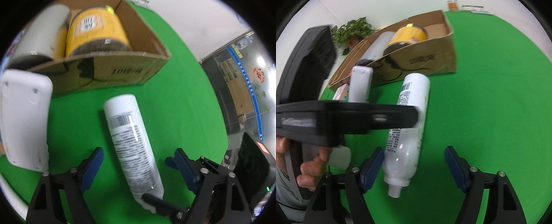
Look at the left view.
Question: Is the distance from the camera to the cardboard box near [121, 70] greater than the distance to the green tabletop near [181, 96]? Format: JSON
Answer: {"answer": false}

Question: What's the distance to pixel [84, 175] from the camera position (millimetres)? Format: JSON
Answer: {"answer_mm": 64}

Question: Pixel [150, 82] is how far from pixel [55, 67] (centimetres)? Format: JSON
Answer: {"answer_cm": 19.0}

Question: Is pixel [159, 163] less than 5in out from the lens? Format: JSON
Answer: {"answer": false}

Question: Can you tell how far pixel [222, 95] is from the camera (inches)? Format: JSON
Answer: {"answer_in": 64.5}

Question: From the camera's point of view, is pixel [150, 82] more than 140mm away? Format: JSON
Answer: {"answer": true}

